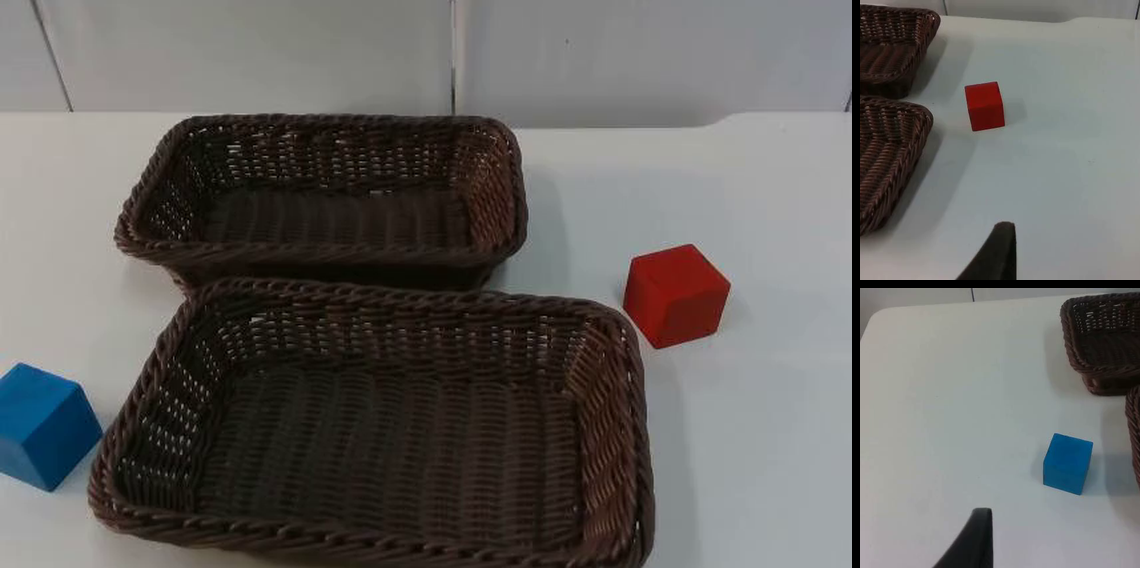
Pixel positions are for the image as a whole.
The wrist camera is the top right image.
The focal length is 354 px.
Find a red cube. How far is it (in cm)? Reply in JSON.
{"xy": [985, 105], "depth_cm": 49.5}
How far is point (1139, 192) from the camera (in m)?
0.45
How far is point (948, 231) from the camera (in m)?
0.42
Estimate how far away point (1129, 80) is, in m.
0.59
